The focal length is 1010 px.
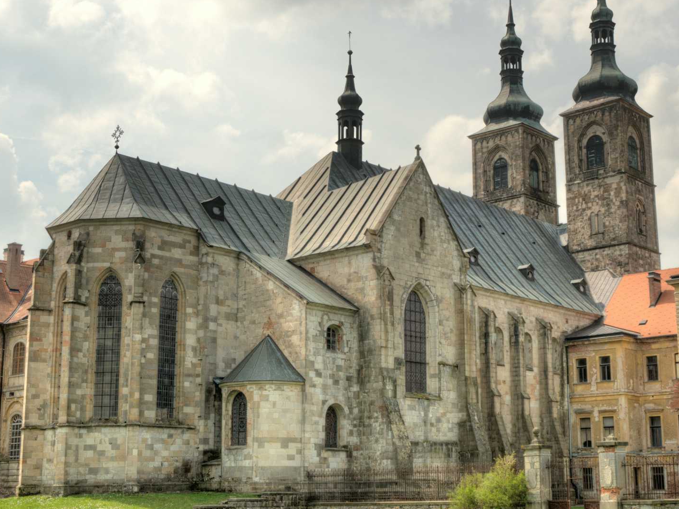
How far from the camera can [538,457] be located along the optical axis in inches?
1152

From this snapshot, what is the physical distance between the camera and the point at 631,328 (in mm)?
55220

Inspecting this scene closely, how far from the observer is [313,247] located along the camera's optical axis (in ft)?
149

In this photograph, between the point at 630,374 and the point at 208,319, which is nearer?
the point at 208,319

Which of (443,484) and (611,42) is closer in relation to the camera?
(443,484)

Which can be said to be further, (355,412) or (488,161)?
(488,161)

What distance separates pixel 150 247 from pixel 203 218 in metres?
3.91

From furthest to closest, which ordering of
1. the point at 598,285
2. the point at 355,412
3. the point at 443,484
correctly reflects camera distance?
the point at 598,285 > the point at 355,412 > the point at 443,484

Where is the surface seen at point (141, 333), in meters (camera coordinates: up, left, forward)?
(-3.02, 7.57, 39.20)

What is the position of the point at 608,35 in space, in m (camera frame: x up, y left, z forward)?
(15.41, -18.88, 69.55)

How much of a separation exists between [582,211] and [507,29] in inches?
699

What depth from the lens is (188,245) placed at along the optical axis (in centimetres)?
4191

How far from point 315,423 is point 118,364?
787 centimetres

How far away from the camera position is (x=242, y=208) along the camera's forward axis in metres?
47.0

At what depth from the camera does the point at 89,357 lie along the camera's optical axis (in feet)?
129

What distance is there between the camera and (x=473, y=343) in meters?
46.1

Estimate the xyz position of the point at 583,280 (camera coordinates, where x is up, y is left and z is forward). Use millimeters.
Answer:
(-1611, -15182, 61938)

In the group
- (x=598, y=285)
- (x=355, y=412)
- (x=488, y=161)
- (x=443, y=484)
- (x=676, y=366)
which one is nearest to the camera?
(x=443, y=484)

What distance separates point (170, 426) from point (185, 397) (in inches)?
52.8

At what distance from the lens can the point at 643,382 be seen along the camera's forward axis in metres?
52.6

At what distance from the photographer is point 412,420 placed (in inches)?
1671

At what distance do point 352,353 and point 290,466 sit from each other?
19.4ft

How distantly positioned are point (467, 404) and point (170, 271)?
1449cm
